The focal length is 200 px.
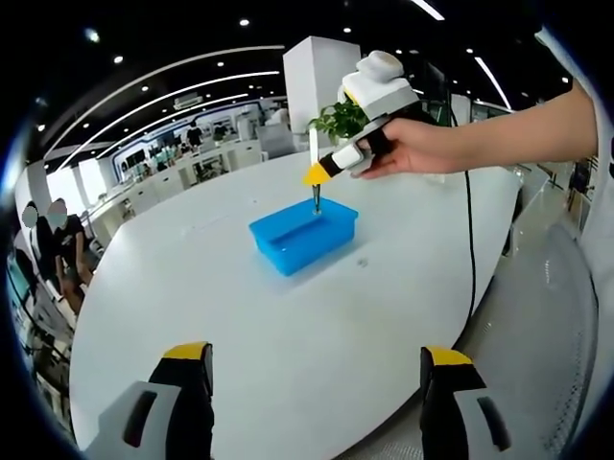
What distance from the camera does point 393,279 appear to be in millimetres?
293

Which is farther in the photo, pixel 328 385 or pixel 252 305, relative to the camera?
pixel 252 305

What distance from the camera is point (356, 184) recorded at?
61.9 centimetres

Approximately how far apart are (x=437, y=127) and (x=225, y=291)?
14.61 inches

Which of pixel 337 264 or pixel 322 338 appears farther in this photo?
pixel 337 264

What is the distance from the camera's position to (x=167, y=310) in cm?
27.0

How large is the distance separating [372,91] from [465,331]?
31.0 centimetres

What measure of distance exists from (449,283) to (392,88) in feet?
0.93

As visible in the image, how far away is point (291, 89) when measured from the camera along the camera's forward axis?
2.59m

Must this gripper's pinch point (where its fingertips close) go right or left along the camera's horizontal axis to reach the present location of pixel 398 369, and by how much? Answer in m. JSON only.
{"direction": "right", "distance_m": 0.086}

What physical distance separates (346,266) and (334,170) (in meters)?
0.16

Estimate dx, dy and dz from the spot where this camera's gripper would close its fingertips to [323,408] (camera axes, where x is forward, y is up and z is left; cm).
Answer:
(4.4, -10.5, -0.2)

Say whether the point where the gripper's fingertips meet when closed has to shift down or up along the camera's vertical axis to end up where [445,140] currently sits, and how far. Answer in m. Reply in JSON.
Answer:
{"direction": "up", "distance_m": 0.171}

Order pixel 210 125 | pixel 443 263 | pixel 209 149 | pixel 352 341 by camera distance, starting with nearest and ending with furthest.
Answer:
1. pixel 352 341
2. pixel 443 263
3. pixel 209 149
4. pixel 210 125

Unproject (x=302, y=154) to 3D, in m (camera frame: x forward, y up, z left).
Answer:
(1.086, 0.544, 0.091)

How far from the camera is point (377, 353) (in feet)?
0.67

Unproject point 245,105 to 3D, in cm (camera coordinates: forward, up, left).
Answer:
(406.9, 372.1, 191.0)

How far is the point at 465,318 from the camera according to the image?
8.44 inches

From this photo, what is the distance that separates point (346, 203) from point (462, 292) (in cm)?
35.5

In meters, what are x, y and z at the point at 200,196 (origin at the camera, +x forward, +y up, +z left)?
(0.721, 0.214, 0.493)

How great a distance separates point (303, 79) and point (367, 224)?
311.1 centimetres

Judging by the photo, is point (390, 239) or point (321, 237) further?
point (390, 239)

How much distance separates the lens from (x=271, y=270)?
0.34 meters

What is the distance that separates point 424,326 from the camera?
0.22 m

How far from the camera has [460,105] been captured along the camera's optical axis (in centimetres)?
361.3

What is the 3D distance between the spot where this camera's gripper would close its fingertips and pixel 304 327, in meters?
0.14

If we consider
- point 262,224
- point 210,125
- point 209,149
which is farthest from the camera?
point 210,125
